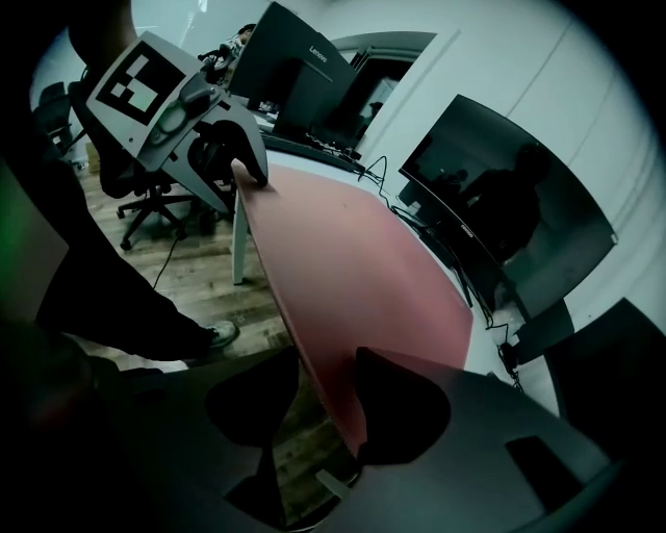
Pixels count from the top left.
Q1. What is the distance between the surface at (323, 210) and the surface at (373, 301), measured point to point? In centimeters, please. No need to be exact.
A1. About 12 cm apart.

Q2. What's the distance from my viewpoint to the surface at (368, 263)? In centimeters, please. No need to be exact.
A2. Close to 16 cm.

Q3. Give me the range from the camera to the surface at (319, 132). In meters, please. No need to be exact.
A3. 0.90 m or so.

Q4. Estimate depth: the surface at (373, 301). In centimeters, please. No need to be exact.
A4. I'd say 13 cm.

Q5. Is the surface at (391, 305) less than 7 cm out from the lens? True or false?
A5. False

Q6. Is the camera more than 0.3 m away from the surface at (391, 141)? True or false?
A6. True

